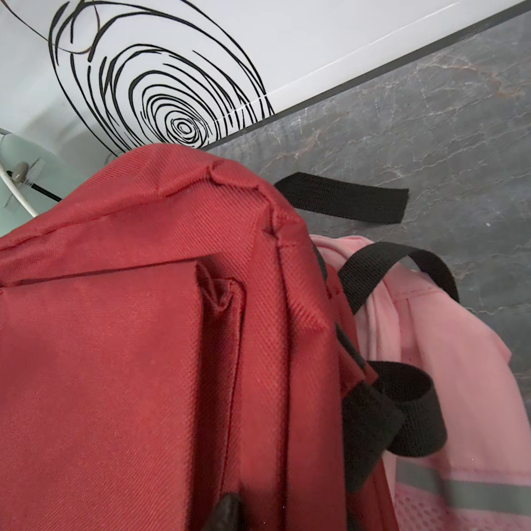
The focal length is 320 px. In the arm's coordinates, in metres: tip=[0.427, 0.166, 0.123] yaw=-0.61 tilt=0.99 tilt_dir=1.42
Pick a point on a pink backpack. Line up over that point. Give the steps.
Pink backpack: pixel (475, 506)
Where the gripper would land: (285, 471)
Error right in the image ≈ 0.039 m
Error up in the image ≈ -0.016 m
Image right, in the arm's axes = (cos(yaw), sin(yaw)) = (cos(-0.61), sin(-0.61)) = (0.820, -0.573)
Image up, in the arm's axes = (-sin(yaw), cos(yaw)) = (0.573, 0.820)
Move = error right * image right + error up * image up = 0.039 * (0.820, -0.573) + (-0.016) * (0.573, 0.820) = (0.023, -0.035) m
Goal = tip + move = (0.427, 0.166) + (0.023, -0.035) = (0.450, 0.131) m
Distance to move = sqrt(0.023^2 + (-0.035)^2) = 0.042 m
Lined up before moving (within 0.02 m)? 0.042 >= 0.02, so no
